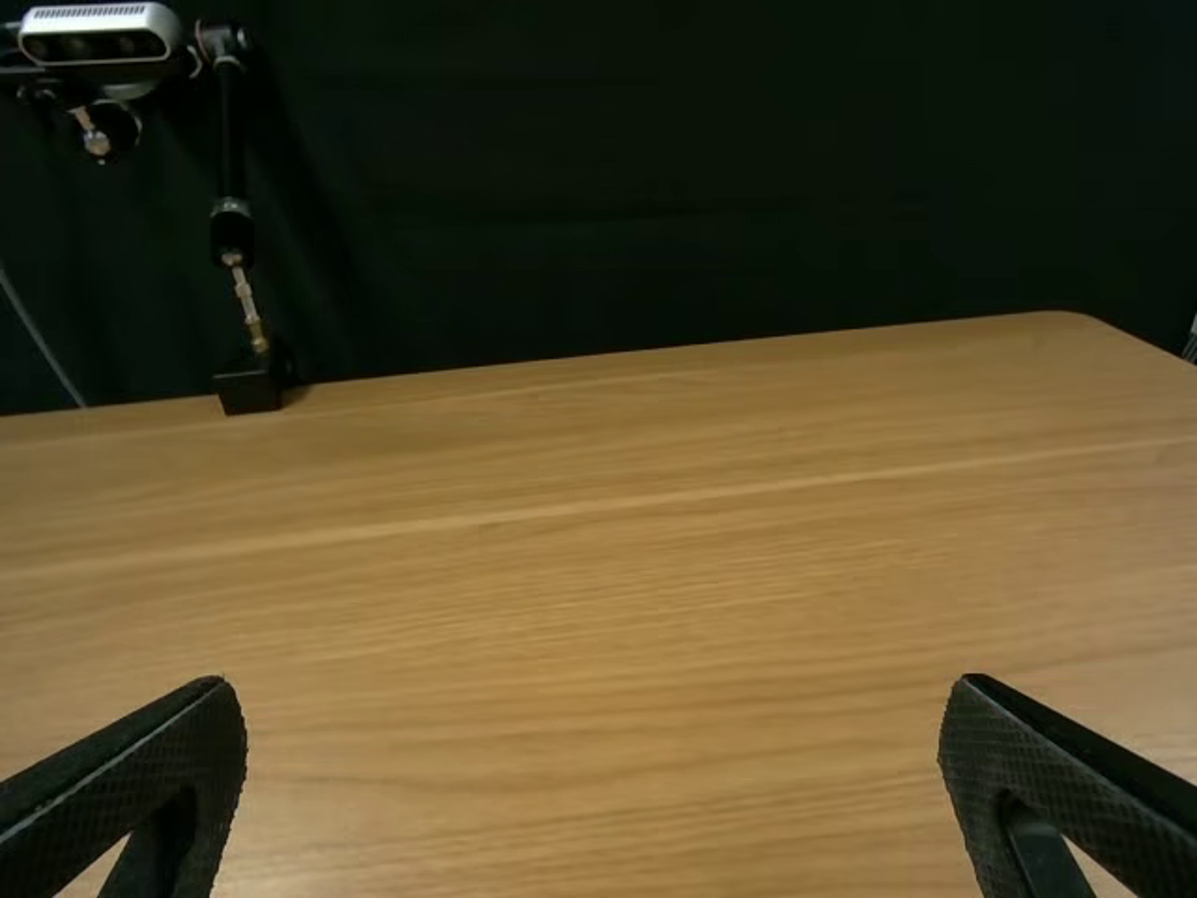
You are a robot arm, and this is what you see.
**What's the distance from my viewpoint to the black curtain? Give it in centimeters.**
64.9 cm

